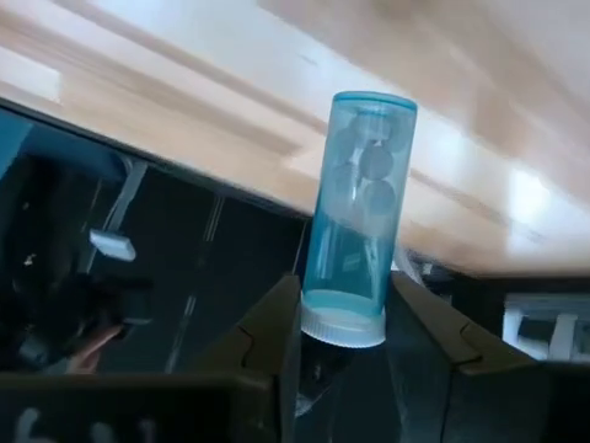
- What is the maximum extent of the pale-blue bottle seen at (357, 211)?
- Roughly 6.5 centimetres.
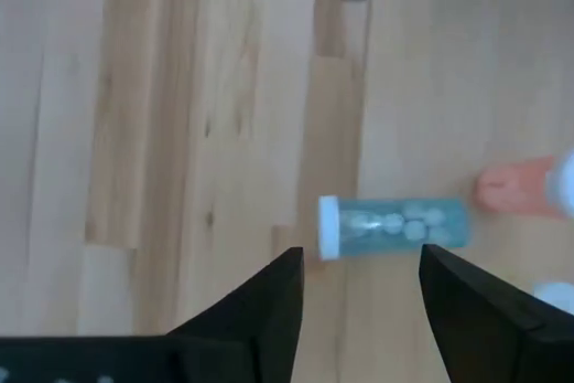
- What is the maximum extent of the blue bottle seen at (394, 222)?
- Roughly 6.9 centimetres.
